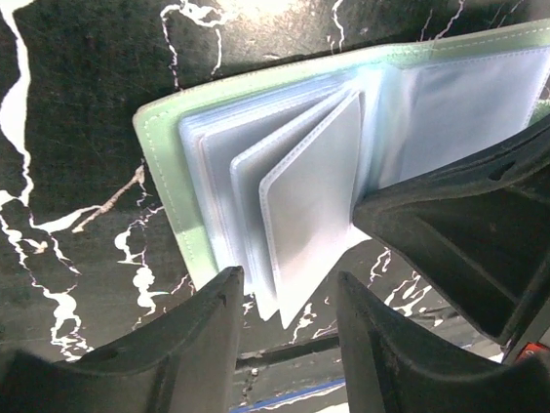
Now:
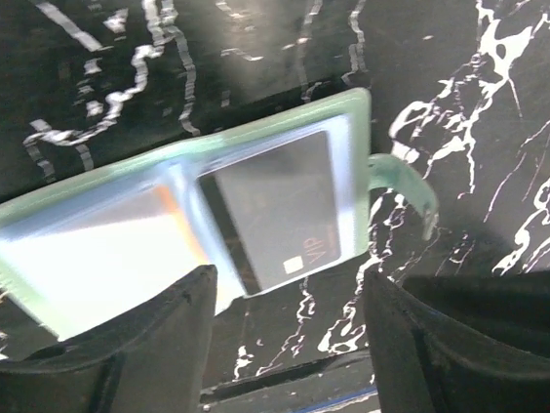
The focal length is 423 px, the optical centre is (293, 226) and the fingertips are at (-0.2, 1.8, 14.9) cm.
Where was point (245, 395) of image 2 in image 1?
[293, 360]
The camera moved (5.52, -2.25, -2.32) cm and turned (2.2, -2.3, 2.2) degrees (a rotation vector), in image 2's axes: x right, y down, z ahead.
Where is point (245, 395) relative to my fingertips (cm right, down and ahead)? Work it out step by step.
Same point in image 1: (293, 360)
Lens distortion: small
Without the rotation = (293, 360) rotated by (-2.2, 2.3, -2.2) degrees = (316, 378)
Disparity in x = 316 - 245 = 71 px
Pixels from centre = 316 - 293 = 23 px
Depth = (focal length * move right - pixels from centre * move ahead) / disparity = (423 * 5.52 - 23 * (-2.32)) / 71 = (2334.96 - (-53.36)) / 71 = 2388.32 / 71 = 33.6 cm
Right of the camera ≈ -3.9 cm
Down from the camera ≈ 13.5 cm
From the fingertips = (right, down, depth) - fingertips = (-3.9, 13.5, 33.6) - (-0.2, 1.8, 14.9) = (-3.7, 11.7, 18.7) cm
Would the fingertips close on that exact spot? no
